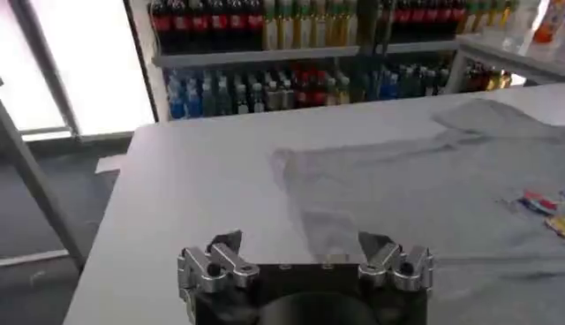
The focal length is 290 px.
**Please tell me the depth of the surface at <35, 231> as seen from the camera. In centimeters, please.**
Close to 137.0 centimeters.

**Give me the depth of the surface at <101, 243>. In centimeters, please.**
Roughly 31.9 centimeters.

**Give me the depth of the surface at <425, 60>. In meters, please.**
1.596 meters.

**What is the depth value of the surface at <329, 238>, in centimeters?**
32.6 centimeters from the camera.

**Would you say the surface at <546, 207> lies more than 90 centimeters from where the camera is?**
no

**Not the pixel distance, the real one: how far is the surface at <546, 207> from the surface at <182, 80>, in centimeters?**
That's roughly 137.2 centimeters.

